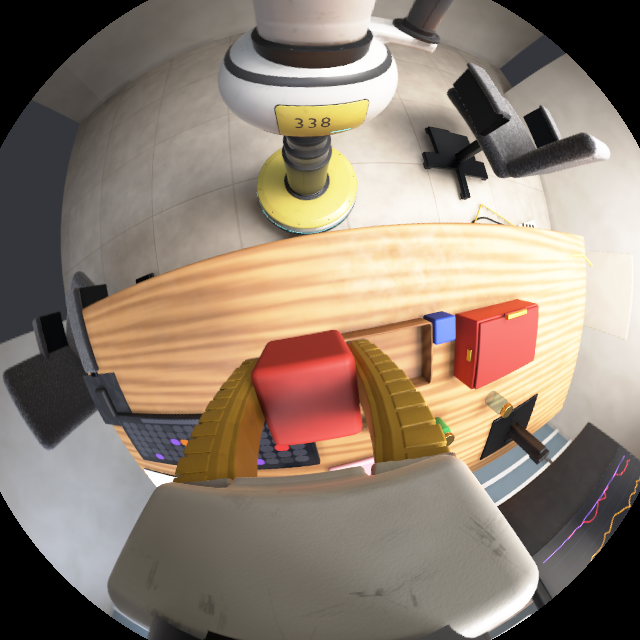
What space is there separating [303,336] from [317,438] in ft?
0.241

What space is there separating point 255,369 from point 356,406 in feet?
0.204

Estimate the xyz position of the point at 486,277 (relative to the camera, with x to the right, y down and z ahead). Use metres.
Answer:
(0.453, -0.116, 0.468)

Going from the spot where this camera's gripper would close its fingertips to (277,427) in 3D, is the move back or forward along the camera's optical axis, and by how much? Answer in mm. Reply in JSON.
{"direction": "back", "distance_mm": 43}

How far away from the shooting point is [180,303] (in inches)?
17.39

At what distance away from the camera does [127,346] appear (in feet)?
1.491

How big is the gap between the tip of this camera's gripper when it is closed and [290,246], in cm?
33.1

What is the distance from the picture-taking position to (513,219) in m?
1.136

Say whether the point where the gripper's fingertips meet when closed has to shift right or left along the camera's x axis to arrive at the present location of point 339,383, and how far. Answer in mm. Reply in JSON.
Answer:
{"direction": "right", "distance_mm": 20}

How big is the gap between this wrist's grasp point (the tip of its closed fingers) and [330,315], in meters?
0.309

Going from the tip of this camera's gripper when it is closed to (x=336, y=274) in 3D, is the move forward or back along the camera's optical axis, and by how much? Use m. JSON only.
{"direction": "forward", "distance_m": 0.285}

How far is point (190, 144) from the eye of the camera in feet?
3.039

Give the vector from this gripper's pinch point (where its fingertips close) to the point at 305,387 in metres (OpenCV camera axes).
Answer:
(0.001, 0.000, -0.049)

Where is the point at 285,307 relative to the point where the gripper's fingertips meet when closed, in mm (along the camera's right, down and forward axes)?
(-64, -63, 295)

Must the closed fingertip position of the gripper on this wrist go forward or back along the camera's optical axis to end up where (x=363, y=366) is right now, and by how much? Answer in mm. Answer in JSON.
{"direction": "back", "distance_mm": 45}

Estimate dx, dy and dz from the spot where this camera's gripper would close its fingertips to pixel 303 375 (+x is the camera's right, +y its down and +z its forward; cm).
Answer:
(0.1, -0.7, -5.0)

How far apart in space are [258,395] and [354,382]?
5.5 centimetres

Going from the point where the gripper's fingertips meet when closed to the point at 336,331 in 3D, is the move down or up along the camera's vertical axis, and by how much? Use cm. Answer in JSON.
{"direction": "up", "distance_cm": 2.8}

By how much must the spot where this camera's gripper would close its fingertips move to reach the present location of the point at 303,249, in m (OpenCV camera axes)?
(-0.025, -0.182, 0.271)

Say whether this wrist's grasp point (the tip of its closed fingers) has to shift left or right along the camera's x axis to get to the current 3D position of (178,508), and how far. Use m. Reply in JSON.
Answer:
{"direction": "left", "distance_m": 0.024}
